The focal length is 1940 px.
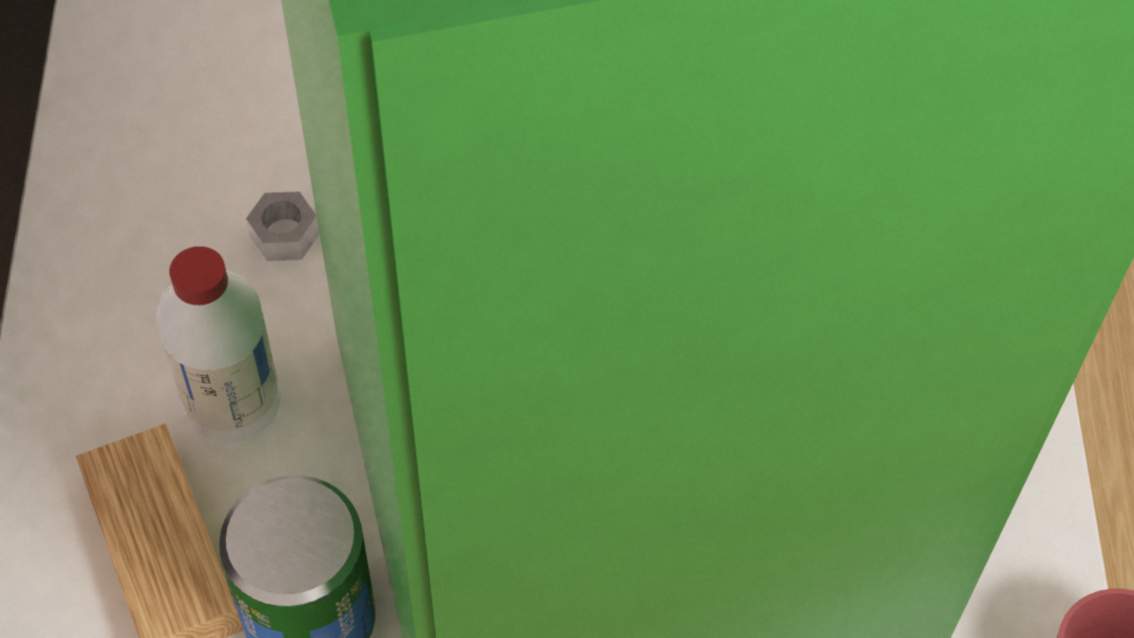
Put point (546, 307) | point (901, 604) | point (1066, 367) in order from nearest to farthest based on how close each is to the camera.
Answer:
1. point (546, 307)
2. point (1066, 367)
3. point (901, 604)

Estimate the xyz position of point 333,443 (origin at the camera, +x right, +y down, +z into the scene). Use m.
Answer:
(-0.139, 0.074, 1.156)

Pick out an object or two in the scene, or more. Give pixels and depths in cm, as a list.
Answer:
- can (298, 562): 99.6 cm
- nut (278, 211): 123.1 cm

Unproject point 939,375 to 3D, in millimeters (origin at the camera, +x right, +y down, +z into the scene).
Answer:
(145, 22, 752)

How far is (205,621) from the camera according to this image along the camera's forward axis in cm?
106.3

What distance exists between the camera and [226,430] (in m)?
1.141

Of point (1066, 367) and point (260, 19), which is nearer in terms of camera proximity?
point (1066, 367)

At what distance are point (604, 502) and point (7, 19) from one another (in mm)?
817

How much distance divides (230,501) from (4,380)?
165mm

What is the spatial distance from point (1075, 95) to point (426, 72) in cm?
21.6

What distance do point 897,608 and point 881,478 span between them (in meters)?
0.161

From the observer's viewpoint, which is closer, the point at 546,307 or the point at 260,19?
the point at 546,307

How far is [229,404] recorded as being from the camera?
111.7 centimetres

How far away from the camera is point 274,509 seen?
1.011 meters

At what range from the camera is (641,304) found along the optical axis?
652mm

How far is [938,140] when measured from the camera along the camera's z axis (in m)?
0.611

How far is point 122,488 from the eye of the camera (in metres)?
1.104

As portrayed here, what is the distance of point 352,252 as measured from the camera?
694 millimetres
